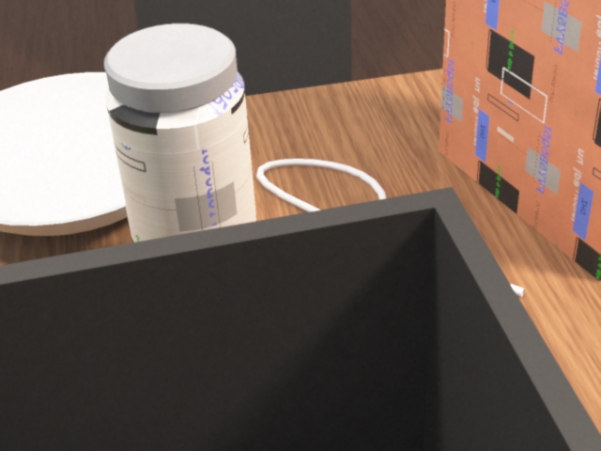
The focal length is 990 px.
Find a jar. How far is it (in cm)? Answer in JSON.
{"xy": [179, 131], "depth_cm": 43.4}
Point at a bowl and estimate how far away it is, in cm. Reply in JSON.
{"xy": [58, 157], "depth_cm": 65.2}
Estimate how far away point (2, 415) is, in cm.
33.2
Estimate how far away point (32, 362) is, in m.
0.32
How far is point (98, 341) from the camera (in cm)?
32.2
